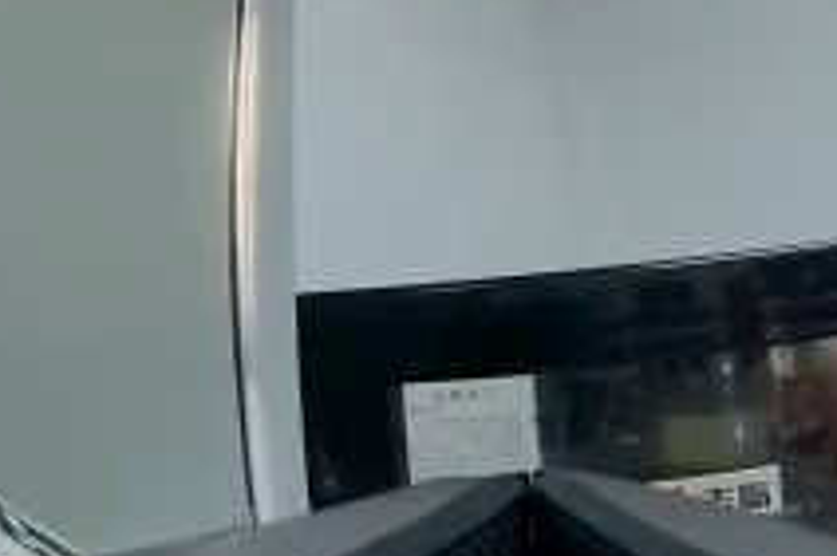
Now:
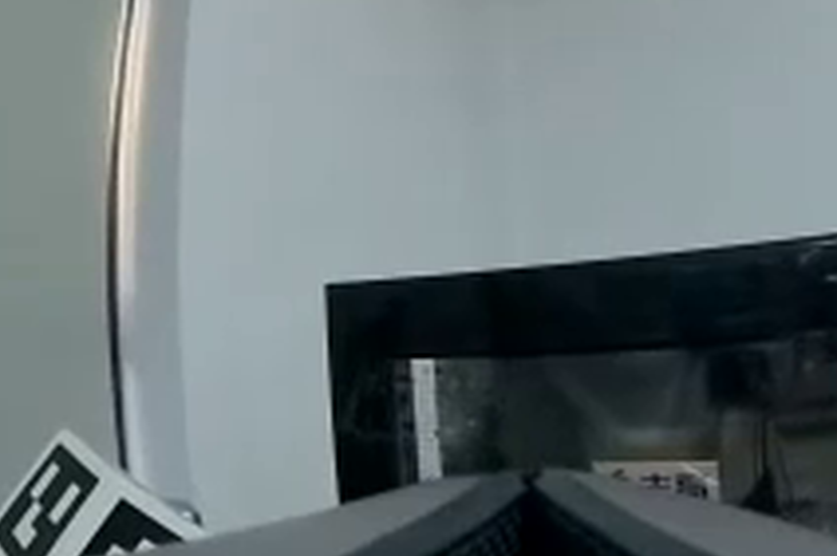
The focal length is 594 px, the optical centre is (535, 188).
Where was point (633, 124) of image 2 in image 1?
[713, 133]
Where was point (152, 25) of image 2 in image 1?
[259, 71]
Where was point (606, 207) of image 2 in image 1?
[690, 215]
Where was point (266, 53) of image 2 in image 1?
[364, 88]
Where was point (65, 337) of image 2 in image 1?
[192, 353]
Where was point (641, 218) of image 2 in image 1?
[725, 225]
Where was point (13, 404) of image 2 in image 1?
[147, 414]
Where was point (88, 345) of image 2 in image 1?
[213, 359]
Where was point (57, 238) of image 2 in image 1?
[183, 264]
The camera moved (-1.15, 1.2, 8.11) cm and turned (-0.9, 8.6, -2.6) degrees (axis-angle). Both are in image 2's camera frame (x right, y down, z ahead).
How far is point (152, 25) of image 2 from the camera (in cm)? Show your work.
Same point in image 1: (259, 71)
Lens distortion: too large to triangulate
Depth ≈ 111.1 cm
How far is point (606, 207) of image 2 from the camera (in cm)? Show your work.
Same point in image 1: (690, 215)
Lens distortion: small
With the camera's turn undone = (690, 215) rotated by (0.9, -8.6, 2.6) degrees = (597, 210)
Parallax in x = 597 − 606 = -9 px, too small to triangulate
Depth ≈ 173.8 cm
